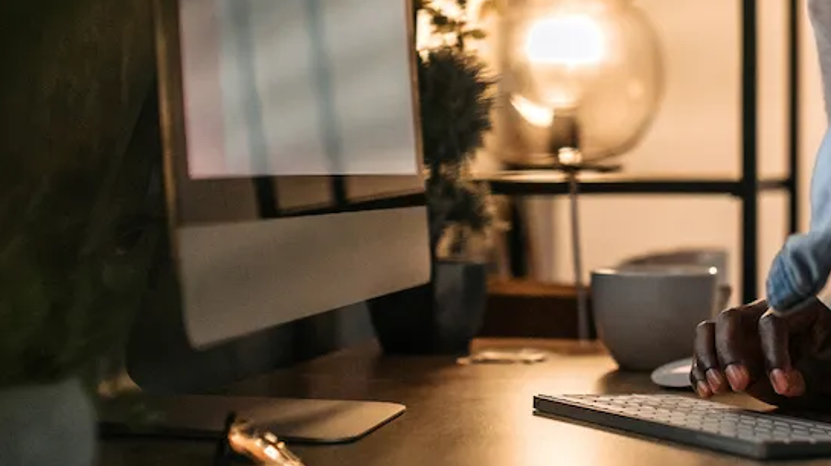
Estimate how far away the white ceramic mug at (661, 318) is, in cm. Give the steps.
Edges: (590, 308), (718, 308)
Physical size ≈ 11.0 cm
Apparent size = 718 - 590 = 128 px
Focal length ≈ 1590 px
Distance from the camera = focal length · physical size / apparent size = 1590 · 11.0 / 128 = 136.6 cm
